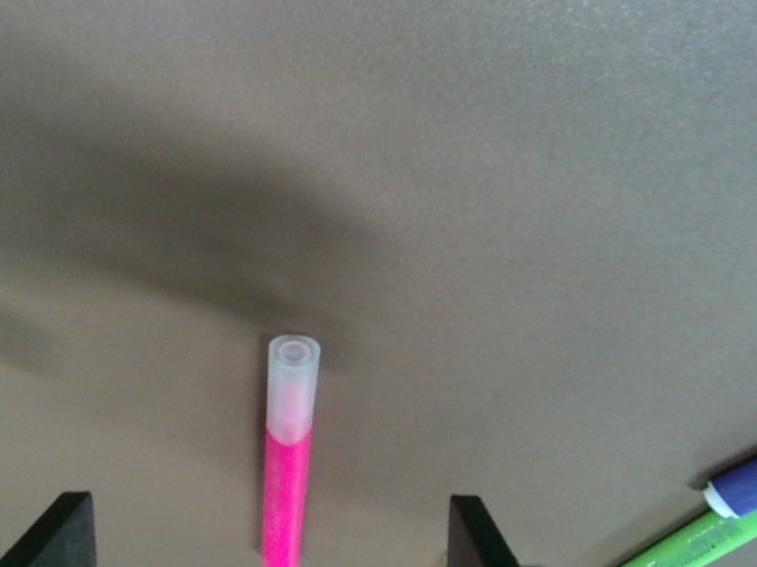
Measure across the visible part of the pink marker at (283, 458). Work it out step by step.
Real size ≈ 1.4 cm
Endpoints: (266, 458), (308, 460)
Size in pixels = √((308 − 266)² + (460 − 458)²) = 42 px
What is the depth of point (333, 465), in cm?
22.4
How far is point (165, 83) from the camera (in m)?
0.135
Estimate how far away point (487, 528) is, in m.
0.131
